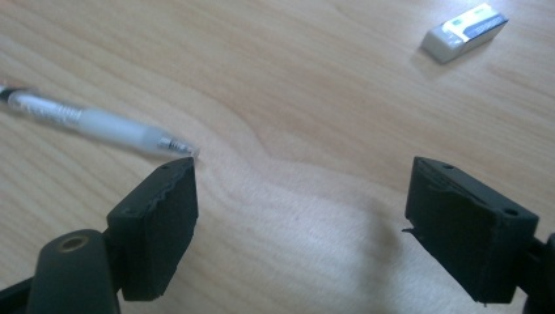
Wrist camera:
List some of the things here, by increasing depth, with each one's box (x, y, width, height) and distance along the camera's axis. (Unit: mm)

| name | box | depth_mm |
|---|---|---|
| translucent white pen | [0, 85, 199, 73] | 123 |
| white eraser | [421, 4, 87, 59] | 146 |

